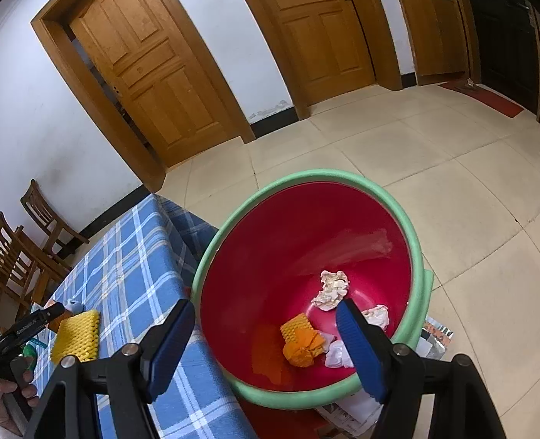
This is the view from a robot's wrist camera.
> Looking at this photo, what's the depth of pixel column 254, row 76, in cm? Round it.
roughly 141 cm
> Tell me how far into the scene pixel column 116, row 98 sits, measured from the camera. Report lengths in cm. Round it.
roughly 157 cm
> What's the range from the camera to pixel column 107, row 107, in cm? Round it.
roughly 138 cm
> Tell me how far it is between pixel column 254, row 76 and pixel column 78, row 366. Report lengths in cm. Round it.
roughly 171 cm
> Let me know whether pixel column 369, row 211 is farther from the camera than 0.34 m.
no
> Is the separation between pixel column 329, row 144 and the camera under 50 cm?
no
